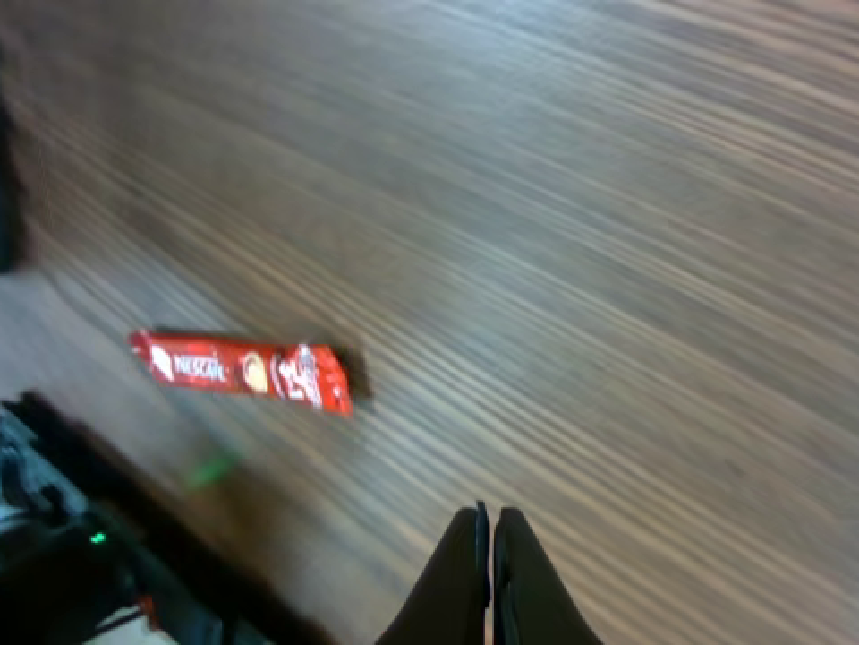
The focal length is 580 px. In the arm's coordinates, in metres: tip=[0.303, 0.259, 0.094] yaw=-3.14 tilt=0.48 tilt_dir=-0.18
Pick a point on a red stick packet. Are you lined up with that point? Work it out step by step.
Red stick packet: pixel (294, 373)
Spot straight below the gripper: (643, 335)
Error right in the picture: about -0.142 m
Error up in the picture: about -0.040 m
Picture right, in the arm's axes = (cos(yaw), sin(yaw)) = (cos(-3.14), sin(-3.14)) = (-1.000, -0.002)
Picture up, in the arm's axes = (-sin(yaw), cos(yaw)) = (0.002, -1.000)
Move = error right * picture right + error up * picture up = -0.142 * (-1.000, -0.002) + (-0.040) * (0.002, -1.000) = (0.142, 0.040) m
New position = tip + move = (0.303, 0.259) + (0.142, 0.040) = (0.445, 0.299) m
Length of the move = sqrt(0.142^2 + 0.040^2) = 0.148 m
Lined up (within 0.02 m)? 0.148 >= 0.02, so no
